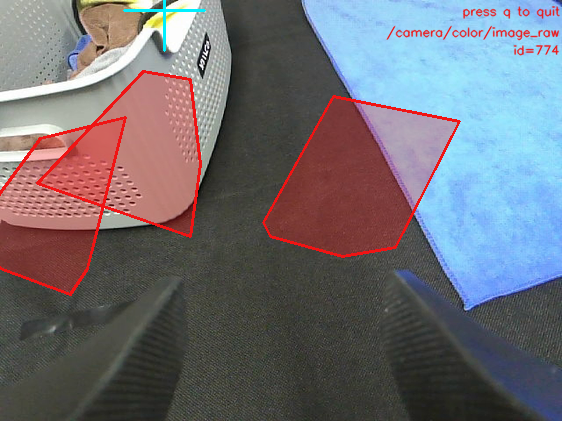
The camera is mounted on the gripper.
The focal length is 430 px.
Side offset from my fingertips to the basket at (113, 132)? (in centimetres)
Estimate: 12.5 cm to the left.
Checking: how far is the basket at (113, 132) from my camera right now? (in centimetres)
33.9 cm or so.
